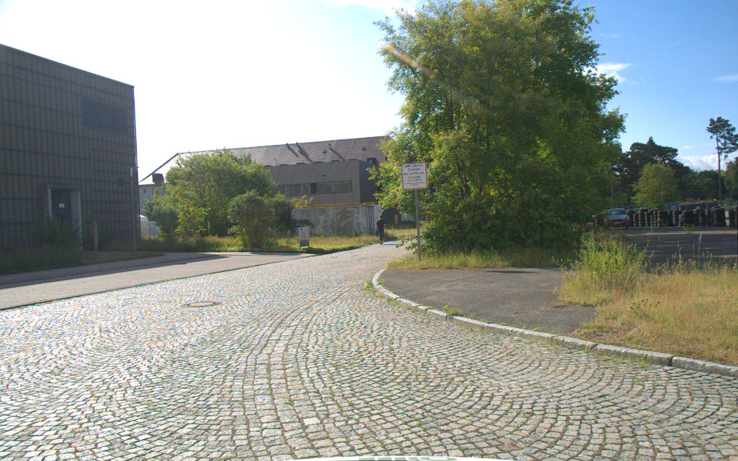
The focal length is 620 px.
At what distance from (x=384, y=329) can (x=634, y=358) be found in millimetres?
3512

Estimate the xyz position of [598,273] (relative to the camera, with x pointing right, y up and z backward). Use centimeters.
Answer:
(372, -74, -1032)

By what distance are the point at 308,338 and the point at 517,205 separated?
11108 millimetres

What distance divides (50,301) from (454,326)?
9.96 metres

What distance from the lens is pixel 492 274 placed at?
14815 mm

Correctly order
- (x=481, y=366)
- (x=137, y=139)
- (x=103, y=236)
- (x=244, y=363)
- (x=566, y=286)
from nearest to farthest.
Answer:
(x=481, y=366), (x=244, y=363), (x=566, y=286), (x=103, y=236), (x=137, y=139)

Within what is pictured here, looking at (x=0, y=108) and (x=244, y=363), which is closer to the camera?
(x=244, y=363)

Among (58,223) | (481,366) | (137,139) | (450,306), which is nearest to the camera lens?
(481,366)

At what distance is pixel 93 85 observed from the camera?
36464 mm

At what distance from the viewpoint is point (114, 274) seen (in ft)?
68.7

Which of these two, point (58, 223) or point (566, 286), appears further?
point (58, 223)

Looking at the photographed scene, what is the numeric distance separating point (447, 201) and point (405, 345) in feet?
40.4

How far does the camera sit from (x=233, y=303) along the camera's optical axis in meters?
12.6

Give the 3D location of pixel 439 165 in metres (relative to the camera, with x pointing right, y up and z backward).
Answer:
(2.00, 1.80, -19.07)

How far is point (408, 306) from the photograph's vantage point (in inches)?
428

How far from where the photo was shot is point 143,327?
389 inches

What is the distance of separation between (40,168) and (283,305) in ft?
87.9

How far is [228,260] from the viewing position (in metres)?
27.1

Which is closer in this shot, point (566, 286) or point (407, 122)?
point (566, 286)

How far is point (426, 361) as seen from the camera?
668 cm

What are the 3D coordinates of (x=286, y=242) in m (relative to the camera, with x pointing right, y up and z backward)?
(-5.61, -0.96, -39.30)

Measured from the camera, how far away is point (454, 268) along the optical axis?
56.1 ft

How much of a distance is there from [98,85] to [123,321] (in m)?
30.5
